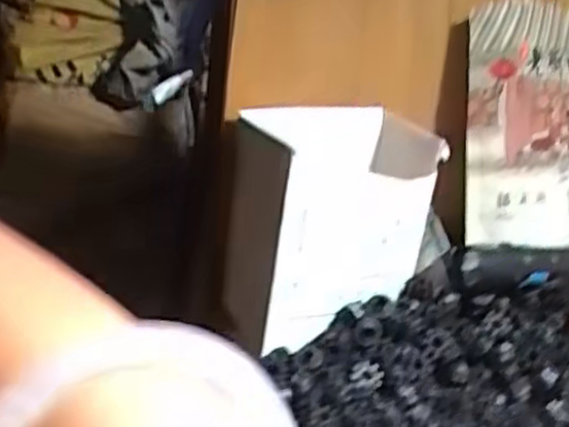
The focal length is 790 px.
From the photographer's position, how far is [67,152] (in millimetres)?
968

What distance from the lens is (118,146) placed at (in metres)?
0.954

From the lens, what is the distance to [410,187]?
1.809ft

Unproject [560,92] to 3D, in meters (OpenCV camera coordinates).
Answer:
(0.212, -0.093, 0.615)

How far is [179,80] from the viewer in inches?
21.21

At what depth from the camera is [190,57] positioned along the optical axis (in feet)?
1.988

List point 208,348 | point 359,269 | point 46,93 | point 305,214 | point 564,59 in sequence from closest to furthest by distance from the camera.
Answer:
point 208,348
point 305,214
point 359,269
point 564,59
point 46,93

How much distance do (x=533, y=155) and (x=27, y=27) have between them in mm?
666

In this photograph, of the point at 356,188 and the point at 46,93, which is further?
the point at 46,93

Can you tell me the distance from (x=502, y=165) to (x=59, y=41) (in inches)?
27.19

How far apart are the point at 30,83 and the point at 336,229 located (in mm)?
648

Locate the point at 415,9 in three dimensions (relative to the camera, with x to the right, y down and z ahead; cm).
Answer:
(10.2, -15.8, 62.1)

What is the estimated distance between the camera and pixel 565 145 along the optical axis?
0.620 m

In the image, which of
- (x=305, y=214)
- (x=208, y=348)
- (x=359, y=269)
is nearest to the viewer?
(x=208, y=348)

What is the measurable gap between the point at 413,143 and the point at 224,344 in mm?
429

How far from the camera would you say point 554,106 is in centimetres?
60.9

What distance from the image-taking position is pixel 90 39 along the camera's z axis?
104.1 cm

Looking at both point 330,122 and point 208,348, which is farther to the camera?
point 330,122

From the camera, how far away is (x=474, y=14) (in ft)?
1.920

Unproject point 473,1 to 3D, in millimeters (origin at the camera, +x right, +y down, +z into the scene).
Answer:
(144, -162, 610)

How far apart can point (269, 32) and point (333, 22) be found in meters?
0.055

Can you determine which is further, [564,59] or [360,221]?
[564,59]

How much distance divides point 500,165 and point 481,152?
0.060 ft
